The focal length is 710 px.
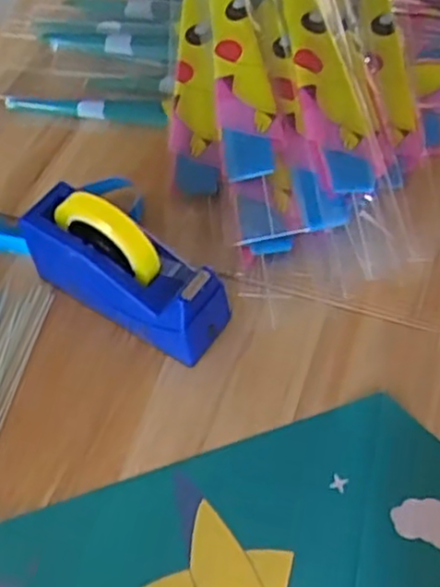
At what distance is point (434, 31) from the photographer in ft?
3.098

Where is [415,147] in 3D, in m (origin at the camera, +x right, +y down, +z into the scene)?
(0.233, -0.174, 0.829)

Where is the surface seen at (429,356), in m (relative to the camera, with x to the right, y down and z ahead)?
(0.207, 0.062, 0.692)

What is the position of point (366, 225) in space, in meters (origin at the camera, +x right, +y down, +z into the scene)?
(0.156, -0.072, 0.743)

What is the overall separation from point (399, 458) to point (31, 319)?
0.398 meters

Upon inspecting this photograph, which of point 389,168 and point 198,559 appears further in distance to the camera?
point 389,168

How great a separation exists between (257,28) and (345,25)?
11.7 centimetres

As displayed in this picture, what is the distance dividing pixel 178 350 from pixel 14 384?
0.541 ft

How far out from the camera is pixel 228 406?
2.291 ft

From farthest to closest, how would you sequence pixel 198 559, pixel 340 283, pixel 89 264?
1. pixel 340 283
2. pixel 89 264
3. pixel 198 559

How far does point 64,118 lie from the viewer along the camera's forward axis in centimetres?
92.5

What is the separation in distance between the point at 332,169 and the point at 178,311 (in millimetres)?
243

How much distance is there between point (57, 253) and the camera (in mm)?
701

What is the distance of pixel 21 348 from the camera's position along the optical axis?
0.733 metres

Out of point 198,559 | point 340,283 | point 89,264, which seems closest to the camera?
point 198,559

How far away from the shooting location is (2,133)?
931 millimetres

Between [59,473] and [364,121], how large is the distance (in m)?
0.499

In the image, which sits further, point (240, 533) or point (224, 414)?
point (224, 414)

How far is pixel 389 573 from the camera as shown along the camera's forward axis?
583 millimetres

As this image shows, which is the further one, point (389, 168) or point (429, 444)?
point (389, 168)

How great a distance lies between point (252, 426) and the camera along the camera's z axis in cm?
69.7

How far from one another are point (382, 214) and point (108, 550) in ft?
1.422

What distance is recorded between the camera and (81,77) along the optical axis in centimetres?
95.1
